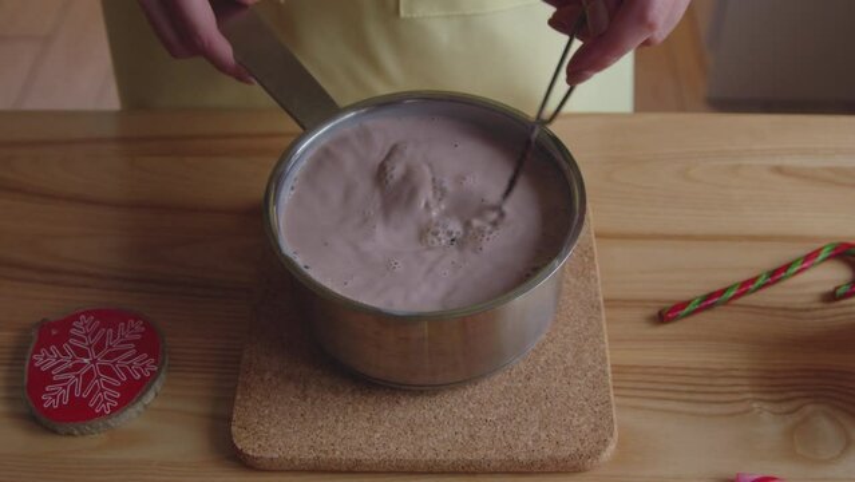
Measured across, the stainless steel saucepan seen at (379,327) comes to 15 cm.
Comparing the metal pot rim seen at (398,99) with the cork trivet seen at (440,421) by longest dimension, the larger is the cork trivet.
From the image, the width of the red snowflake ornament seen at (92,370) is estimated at 8 cm.
